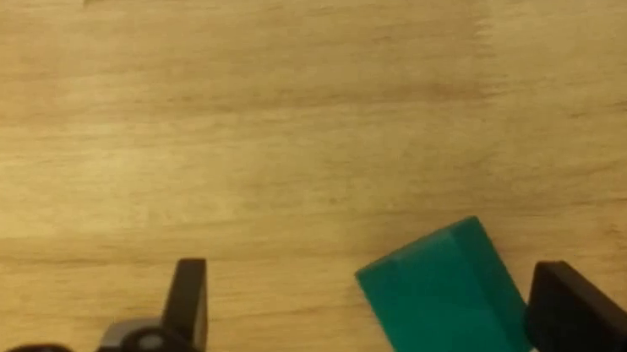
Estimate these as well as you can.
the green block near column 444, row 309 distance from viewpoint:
0.167 meters
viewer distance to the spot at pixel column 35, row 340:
0.196 meters
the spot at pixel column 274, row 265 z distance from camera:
0.200 meters
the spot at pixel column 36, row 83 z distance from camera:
0.207 meters
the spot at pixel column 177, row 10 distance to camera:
0.210 meters
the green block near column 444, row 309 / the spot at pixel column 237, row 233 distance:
0.071 meters
